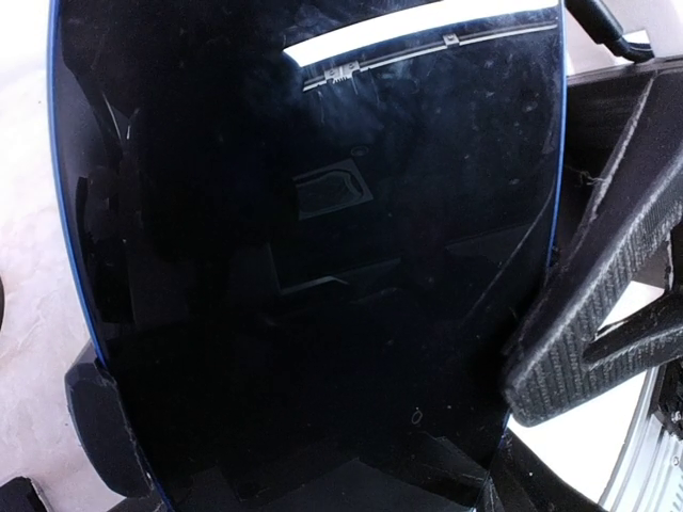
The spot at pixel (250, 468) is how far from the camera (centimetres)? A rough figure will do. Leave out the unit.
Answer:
6
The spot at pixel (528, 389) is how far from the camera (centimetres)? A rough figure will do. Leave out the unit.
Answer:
6
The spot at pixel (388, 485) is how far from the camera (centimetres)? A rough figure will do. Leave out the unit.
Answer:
7
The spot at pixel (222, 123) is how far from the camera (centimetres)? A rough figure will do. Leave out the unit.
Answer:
4
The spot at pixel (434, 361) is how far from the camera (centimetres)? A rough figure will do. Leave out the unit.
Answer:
6
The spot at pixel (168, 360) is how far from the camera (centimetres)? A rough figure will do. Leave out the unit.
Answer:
5
